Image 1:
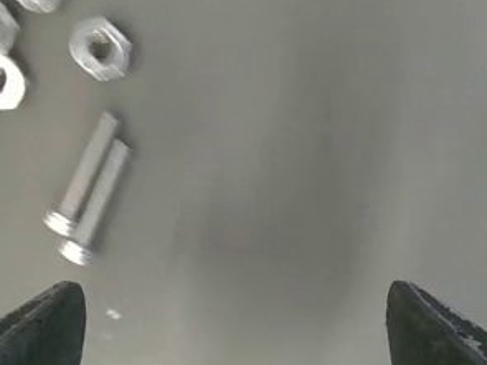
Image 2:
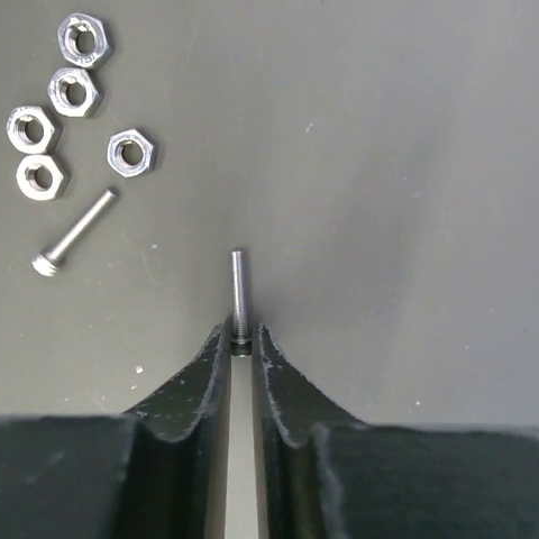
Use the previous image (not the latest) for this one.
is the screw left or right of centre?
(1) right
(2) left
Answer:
(2) left
